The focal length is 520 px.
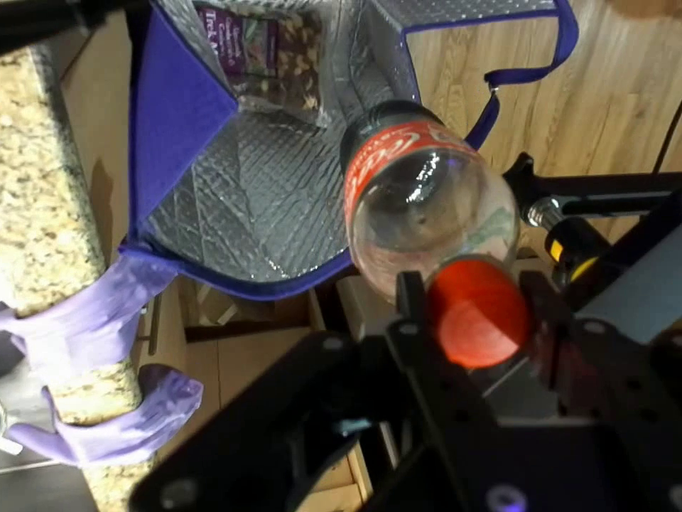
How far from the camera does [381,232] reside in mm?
207

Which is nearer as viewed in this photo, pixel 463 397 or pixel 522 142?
pixel 463 397

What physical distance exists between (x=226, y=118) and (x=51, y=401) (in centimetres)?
51.9

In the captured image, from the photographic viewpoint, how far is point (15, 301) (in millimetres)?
582

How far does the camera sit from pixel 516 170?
12.77 inches

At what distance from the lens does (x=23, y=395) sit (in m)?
0.835

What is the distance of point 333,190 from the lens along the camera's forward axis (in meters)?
0.556

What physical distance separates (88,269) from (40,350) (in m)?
0.123

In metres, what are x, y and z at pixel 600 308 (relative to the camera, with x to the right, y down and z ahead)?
(0.118, 0.024, 0.228)

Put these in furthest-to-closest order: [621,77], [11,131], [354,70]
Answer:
[621,77], [354,70], [11,131]

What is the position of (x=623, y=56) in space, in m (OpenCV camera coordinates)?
(0.849, -0.601, 1.510)

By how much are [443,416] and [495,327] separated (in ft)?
0.221

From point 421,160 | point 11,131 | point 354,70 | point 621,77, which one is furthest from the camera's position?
point 621,77

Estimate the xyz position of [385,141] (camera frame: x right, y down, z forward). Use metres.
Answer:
(0.019, -0.048, 0.218)

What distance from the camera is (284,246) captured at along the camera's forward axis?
1.689 feet

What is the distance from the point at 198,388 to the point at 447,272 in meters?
0.716

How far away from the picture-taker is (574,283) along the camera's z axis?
0.244 m

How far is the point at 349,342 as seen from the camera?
0.123m

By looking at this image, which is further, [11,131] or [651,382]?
[11,131]

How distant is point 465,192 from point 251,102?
0.480 meters

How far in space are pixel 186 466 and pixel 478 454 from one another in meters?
0.046

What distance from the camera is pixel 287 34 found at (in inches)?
24.67

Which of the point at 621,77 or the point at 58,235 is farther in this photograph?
the point at 621,77
